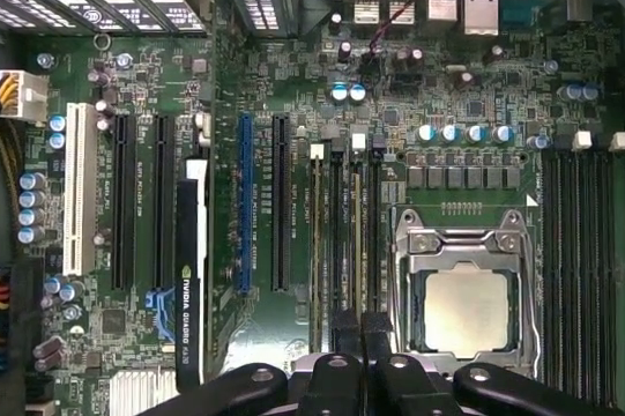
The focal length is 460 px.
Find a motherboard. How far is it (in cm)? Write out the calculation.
Location: (245, 192)
Endpoints: (31, 220), (606, 211)
Apparent span = sqrt((606 - 31)^2 + (220 - 211)^2) = 575 px
Real span: about 30.1 cm
Depth = focal length * real span / apparent span = 460 * 30.1 / 575 = 24.1 cm
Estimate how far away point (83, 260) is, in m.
0.226
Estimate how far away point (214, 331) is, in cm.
17.3
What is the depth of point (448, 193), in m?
0.244
